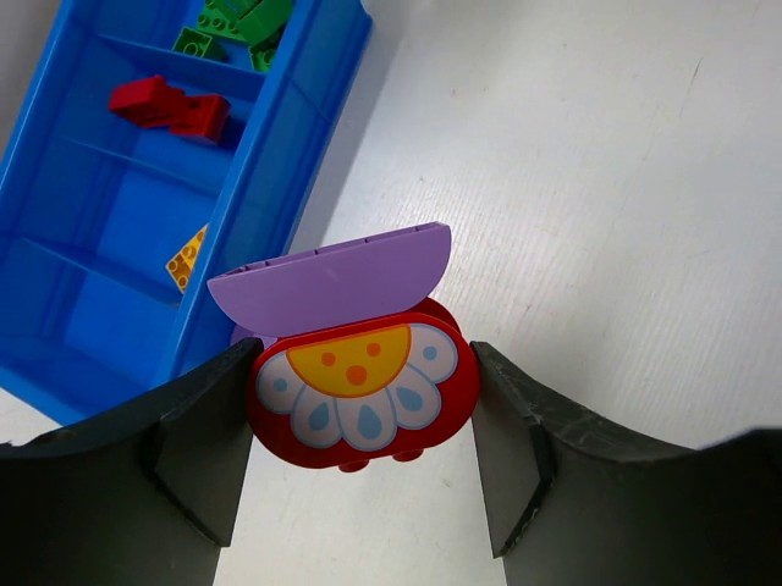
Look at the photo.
[request] Keeping the purple block near 379,275 where it is, which way must the red block near 148,103 be moved to reach it, right or left?
[reply] right
[request] Does the purple block near 379,275 measure over 1 centimetre across?
[reply] yes
[request] The purple block near 379,275 doesn't move. Which way, right or left, does the green block near 197,43 need to travel in the image to reach it?
[reply] right
